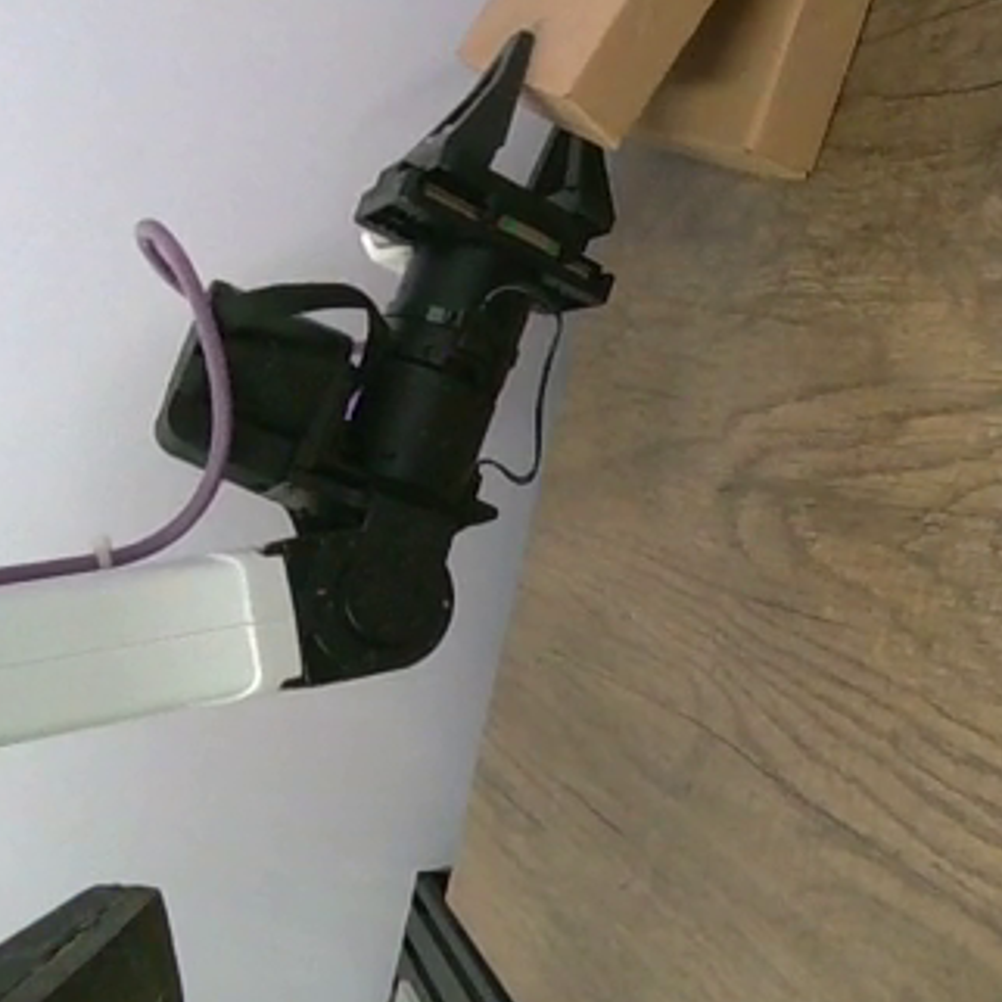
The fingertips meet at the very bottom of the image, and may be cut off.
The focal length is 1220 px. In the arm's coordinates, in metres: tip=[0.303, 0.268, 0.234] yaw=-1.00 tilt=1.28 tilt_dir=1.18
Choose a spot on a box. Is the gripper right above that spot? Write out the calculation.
Box: pixel (748, 101)
Going straight down, the gripper lands: right of the image
Offset right in the image ≈ -0.207 m
Offset up in the image ≈ 0.360 m
Image right, in the arm's axes = (cos(yaw), sin(yaw)) = (cos(-1.00), sin(-1.00)) = (0.540, -0.841)
Image up, in the arm's axes = (-sin(yaw), cos(yaw)) = (0.841, 0.540)
Move = offset right × image right + offset up × image up = -0.207 × (0.540, -0.841) + 0.360 × (0.841, 0.540) = (0.191, 0.368) m
Target = tip + move = (0.303, 0.268) + (0.191, 0.368) = (0.494, 0.636) m
Length of the move = √(0.191² + 0.368²) = 0.415 m
Lined up (within 0.02 m)? 0.415 ≥ 0.02, so no
